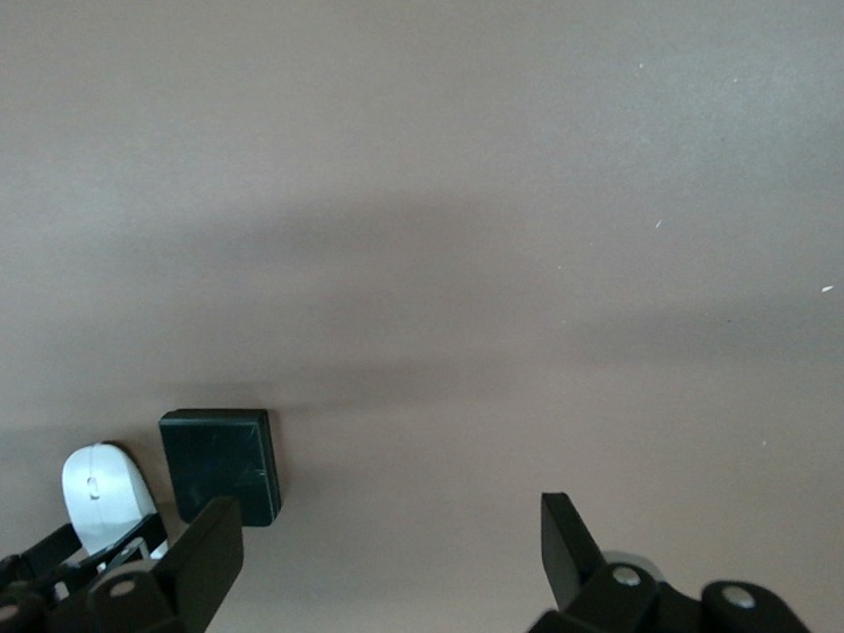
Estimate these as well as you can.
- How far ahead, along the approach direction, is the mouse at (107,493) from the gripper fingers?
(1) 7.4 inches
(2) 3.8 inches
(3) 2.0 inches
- 1
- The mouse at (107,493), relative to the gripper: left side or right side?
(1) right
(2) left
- 2
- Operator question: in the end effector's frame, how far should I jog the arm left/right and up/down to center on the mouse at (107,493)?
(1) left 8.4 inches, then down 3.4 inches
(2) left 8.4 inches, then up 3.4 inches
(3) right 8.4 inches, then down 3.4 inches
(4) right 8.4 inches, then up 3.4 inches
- 1
